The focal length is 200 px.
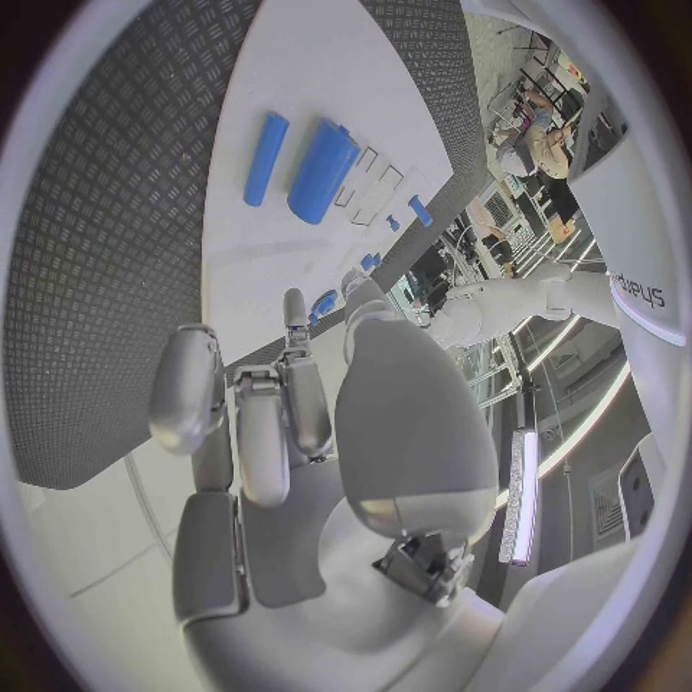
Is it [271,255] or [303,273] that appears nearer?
[271,255]

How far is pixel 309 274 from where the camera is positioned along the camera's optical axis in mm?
270

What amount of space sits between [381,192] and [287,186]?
107 millimetres

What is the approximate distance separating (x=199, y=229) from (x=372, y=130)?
15.7 centimetres

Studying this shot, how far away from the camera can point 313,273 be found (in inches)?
10.85

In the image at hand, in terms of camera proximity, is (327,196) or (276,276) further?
(276,276)

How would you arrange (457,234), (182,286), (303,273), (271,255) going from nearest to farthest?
(182,286)
(271,255)
(303,273)
(457,234)

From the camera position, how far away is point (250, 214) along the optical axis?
0.13 m

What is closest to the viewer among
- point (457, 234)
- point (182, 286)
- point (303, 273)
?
point (182, 286)

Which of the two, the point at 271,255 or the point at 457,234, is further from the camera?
the point at 457,234

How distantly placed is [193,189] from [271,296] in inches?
6.45

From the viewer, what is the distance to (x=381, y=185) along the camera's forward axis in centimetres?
17.5

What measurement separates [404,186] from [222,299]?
0.26 meters

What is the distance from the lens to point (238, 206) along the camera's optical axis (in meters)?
0.12

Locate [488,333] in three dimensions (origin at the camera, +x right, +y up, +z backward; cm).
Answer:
(32.8, 2.2, -35.6)

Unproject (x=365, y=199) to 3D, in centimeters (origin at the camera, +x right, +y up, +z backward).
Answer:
(2.8, 12.5, -18.4)

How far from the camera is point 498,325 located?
0.34 m

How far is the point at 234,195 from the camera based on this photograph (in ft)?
0.36

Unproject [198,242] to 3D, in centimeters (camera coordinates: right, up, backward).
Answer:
(-11.0, 6.4, -12.0)

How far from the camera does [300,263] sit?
23.2 cm

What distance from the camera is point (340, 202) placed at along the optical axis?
17.1cm

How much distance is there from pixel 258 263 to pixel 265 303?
7.5 cm

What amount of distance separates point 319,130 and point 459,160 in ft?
1.05
